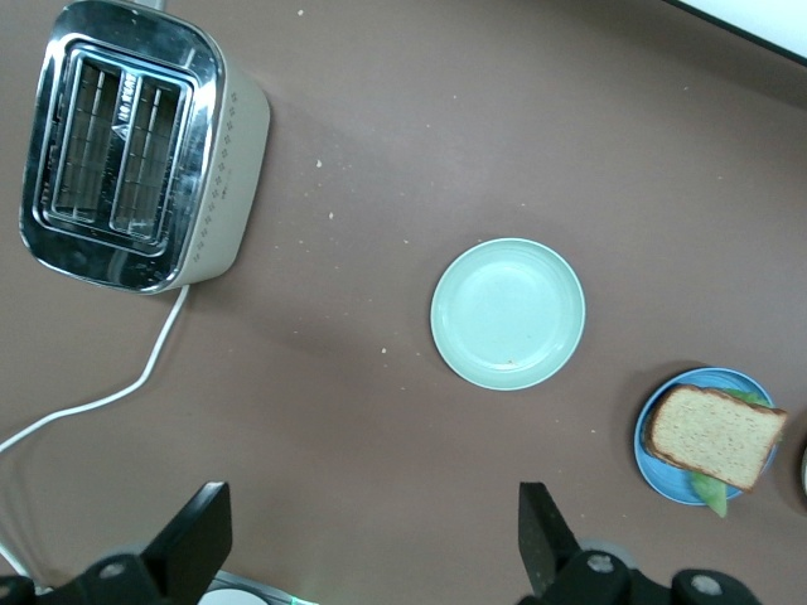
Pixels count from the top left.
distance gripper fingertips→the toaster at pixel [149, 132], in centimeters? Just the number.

41.5

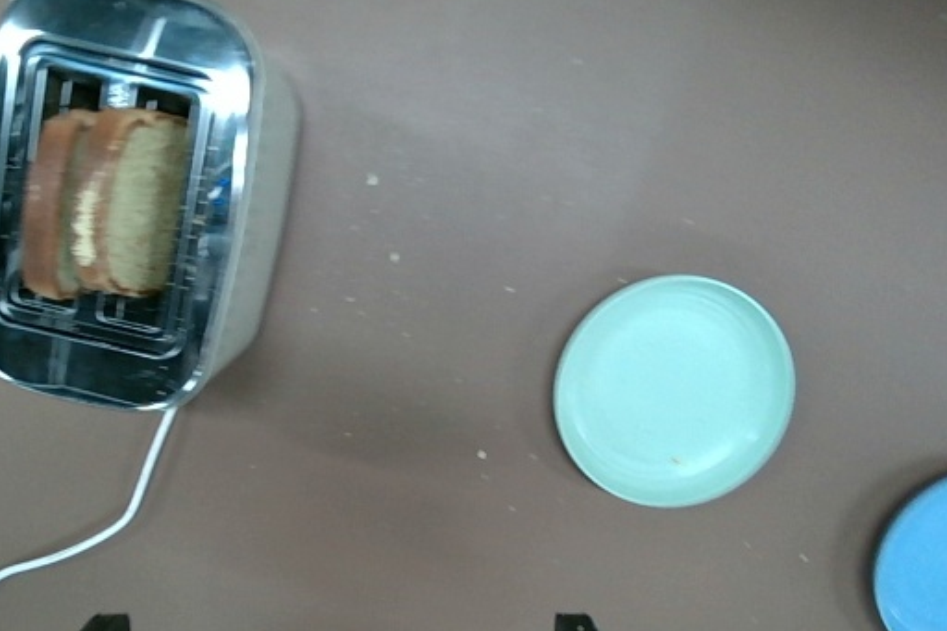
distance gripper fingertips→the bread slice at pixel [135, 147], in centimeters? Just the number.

31.3

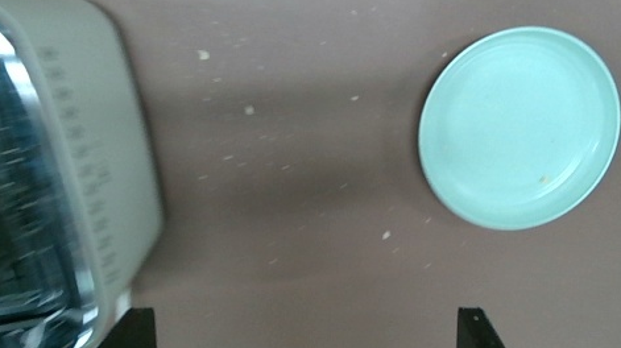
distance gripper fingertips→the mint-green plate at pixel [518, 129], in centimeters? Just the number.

39.0

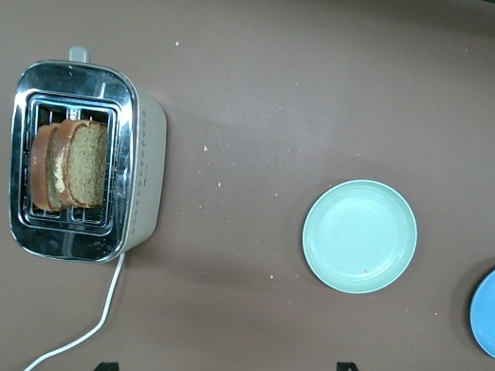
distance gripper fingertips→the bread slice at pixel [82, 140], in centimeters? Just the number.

36.8

